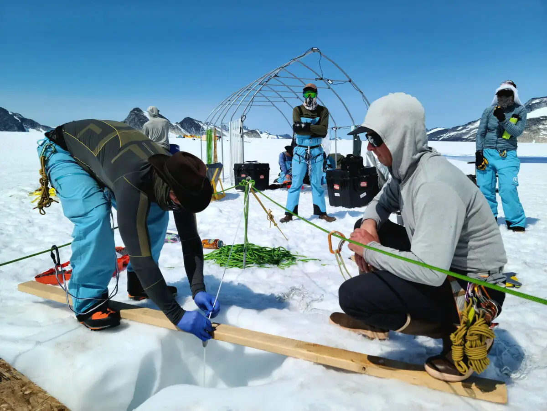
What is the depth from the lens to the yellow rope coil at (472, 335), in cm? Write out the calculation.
Edge pixels: (473, 307), (460, 373)
Real size across the view ≈ 28.6 cm
Size in pixels = sqrt((473 - 460)^2 + (373 - 307)^2) = 67 px
Focal length ≈ 350 px
Distance = focal length * real size / size in pixels = 350 * 28.6 / 67 = 149.4 cm
